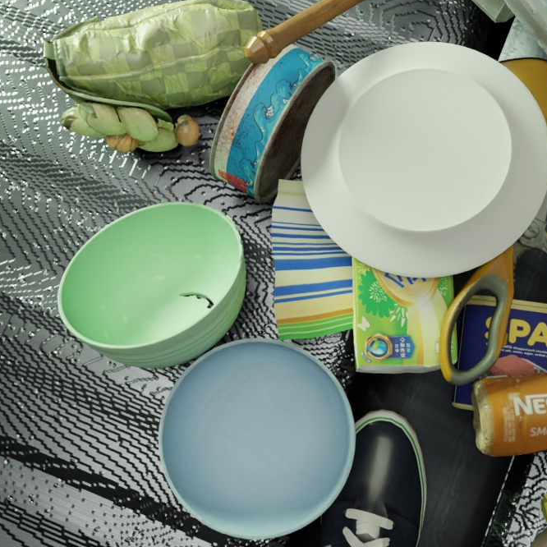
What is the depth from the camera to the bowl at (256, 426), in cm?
60.8
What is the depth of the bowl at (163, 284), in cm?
61.5
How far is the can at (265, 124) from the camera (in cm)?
62.5
